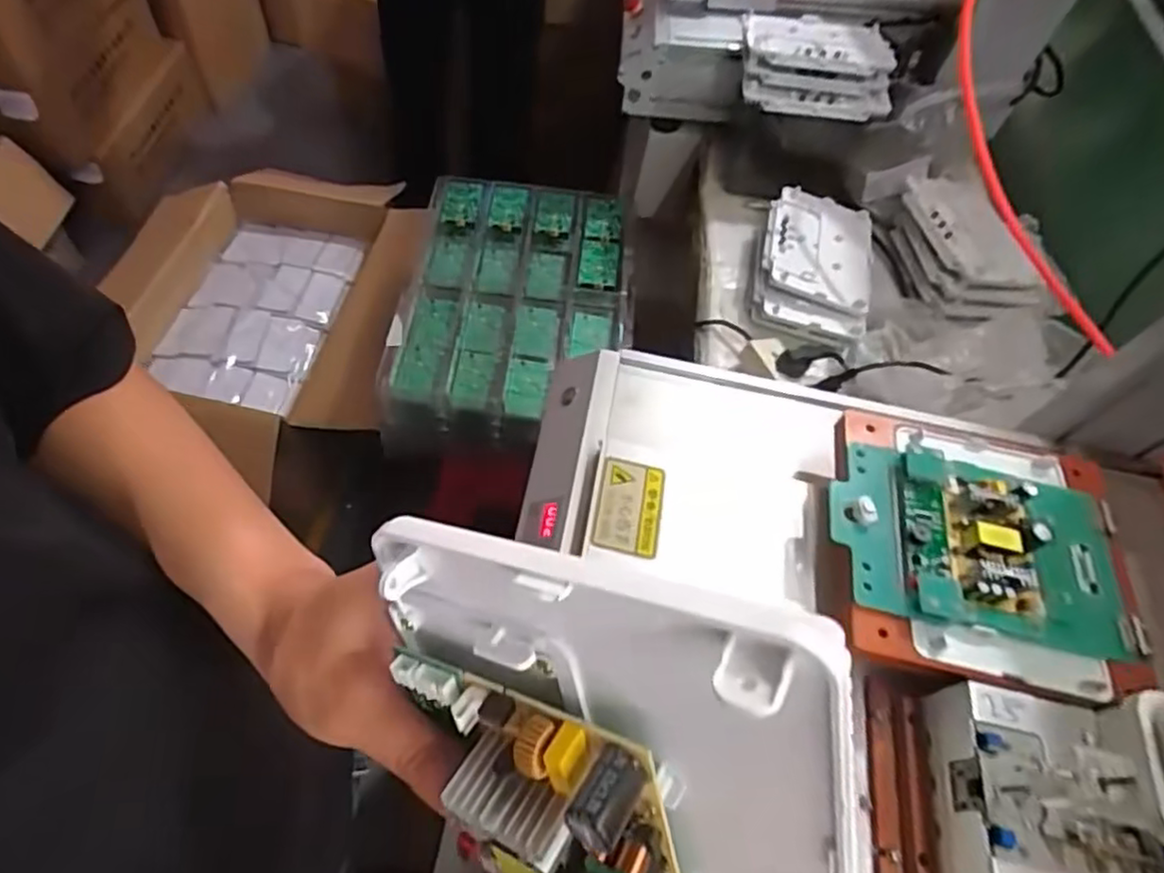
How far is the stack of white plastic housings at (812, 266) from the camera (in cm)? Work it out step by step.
Endpoints: (810, 193), (810, 336)
Actual size ~ 19.0 cm
Size in the image = 336 - 193 = 143 px
Focal length ~ 670 px
Depth = focal length * actual size / size in the image = 670 * 19.0 / 143 = 89.0 cm
